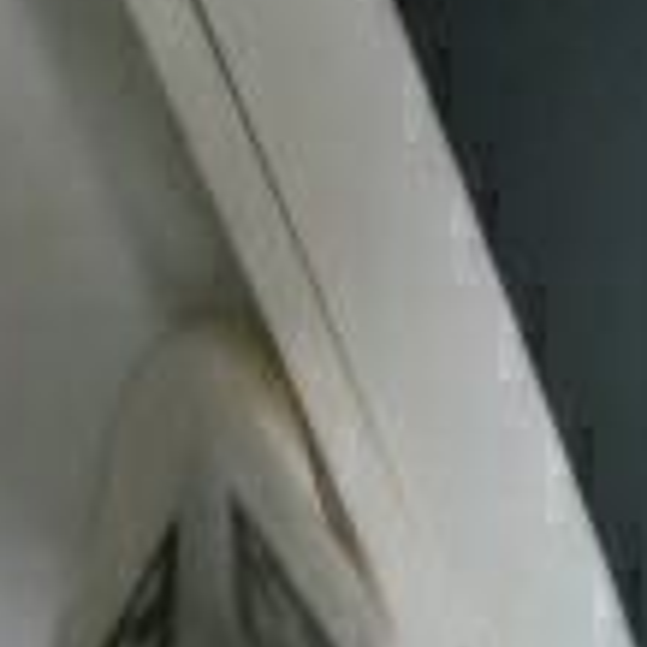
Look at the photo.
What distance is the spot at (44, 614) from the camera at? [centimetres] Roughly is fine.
15 cm
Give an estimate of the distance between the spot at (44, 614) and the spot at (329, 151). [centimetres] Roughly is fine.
7 cm
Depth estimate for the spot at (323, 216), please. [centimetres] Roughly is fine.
12 cm
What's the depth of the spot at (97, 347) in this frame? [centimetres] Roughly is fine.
15 cm
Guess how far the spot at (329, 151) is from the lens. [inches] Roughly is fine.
5 in
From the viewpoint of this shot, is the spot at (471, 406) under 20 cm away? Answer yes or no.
yes
